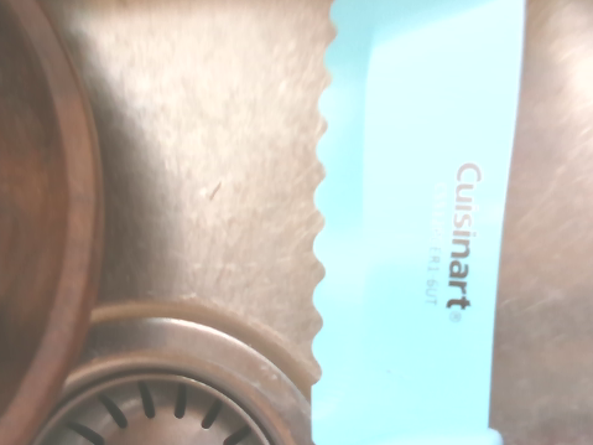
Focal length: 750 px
Seen from the camera, the spot at (583, 371) lies at a depth of twenty-two centimetres.
From the lens, the spot at (523, 366) is about twenty-two centimetres away.
The spot at (562, 319) lies at roughly twenty-two centimetres from the camera.
The z-distance from the camera to the spot at (560, 322) is twenty-two centimetres.
